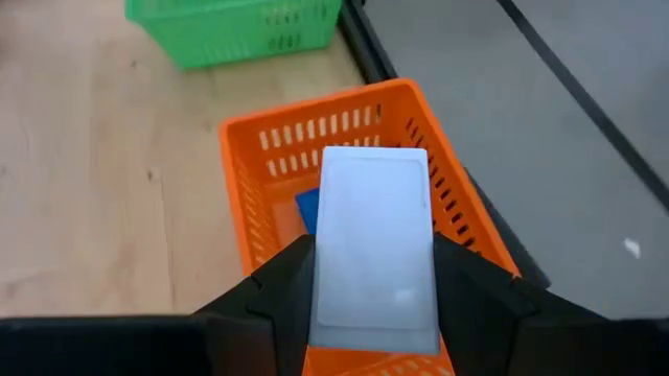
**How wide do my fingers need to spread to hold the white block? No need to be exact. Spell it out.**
three centimetres

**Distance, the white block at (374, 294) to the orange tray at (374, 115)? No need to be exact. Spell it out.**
thirteen centimetres

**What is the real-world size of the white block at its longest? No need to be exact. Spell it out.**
six centimetres

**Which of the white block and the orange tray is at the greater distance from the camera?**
the orange tray

